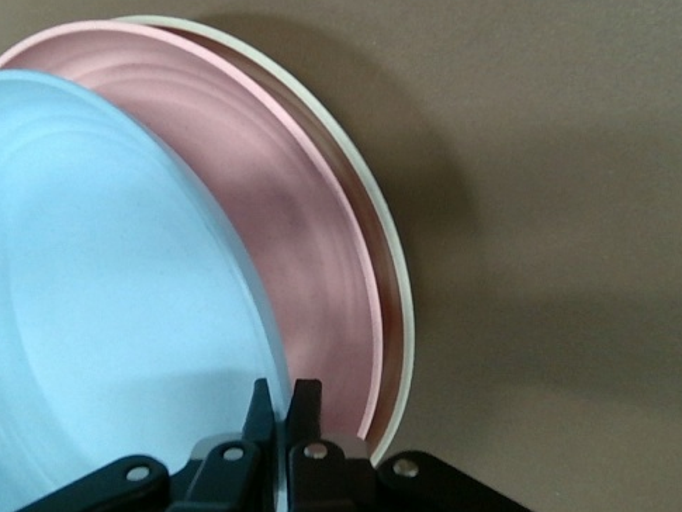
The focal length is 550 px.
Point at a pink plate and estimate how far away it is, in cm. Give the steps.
Position in the image: (269, 175)
Endpoints: (75, 23), (382, 350)
Apparent span = √((382 − 75)² + (350 − 23)²) = 449 px
True span ≈ 16.2 cm
Depth = focal length × true span ÷ apparent span = 550 × 16.2 ÷ 449 = 19.8 cm
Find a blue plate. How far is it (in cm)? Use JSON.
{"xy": [85, 321], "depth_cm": 22.8}
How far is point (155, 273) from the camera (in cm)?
20.5
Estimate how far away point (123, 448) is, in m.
0.222
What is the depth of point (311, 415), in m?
0.136
